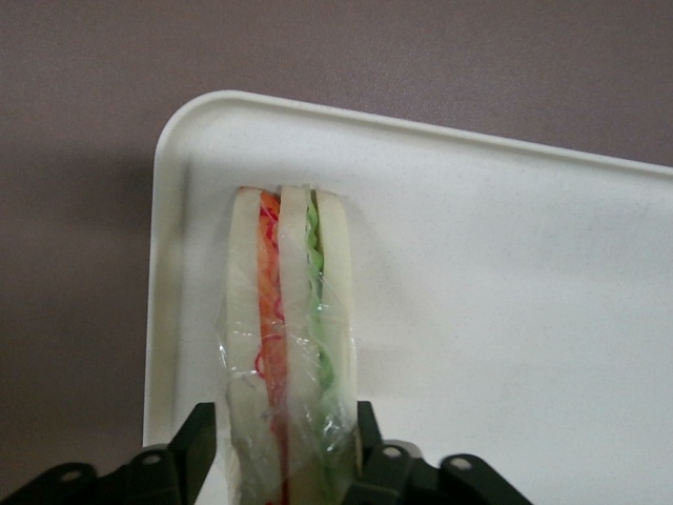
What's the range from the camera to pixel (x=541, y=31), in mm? 180 millimetres
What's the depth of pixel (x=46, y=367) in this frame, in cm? 21.0 centimetres
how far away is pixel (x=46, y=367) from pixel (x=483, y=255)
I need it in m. 0.231 metres
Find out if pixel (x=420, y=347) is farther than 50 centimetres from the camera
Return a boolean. False
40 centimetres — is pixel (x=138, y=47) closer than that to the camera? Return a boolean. True
